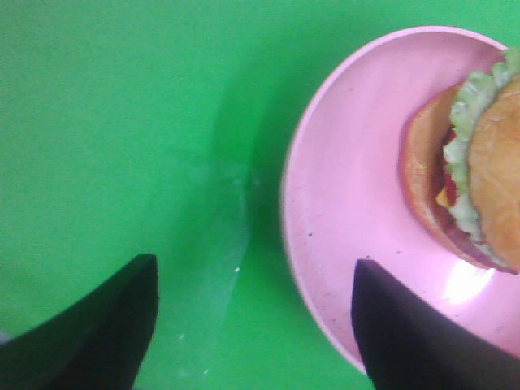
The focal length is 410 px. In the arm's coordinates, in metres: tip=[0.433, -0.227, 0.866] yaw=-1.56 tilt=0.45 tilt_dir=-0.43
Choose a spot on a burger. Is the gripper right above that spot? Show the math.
Burger: at (479, 171)
Spot straight below the gripper: (218, 245)
Gap right in the image: about 0.122 m
Gap up in the image: about 0.040 m
Image right, in the arm's axes = (cos(yaw), sin(yaw)) = (cos(-1.56), sin(-1.56)) = (0.011, -1.000)
Image up, in the arm's axes = (-sin(yaw), cos(yaw)) = (1.000, 0.011)
Move = gap right * image right + gap up * image up = 0.122 * (0.011, -1.000) + 0.040 * (1.000, 0.011) = (0.041, -0.122) m
Target = tip + move = (0.433, -0.227) + (0.041, -0.122) = (0.474, -0.349) m
Length of the move = sqrt(0.041^2 + (-0.122)^2) = 0.129 m
Lined up (within 0.02 m)? 0.129 >= 0.02, so no
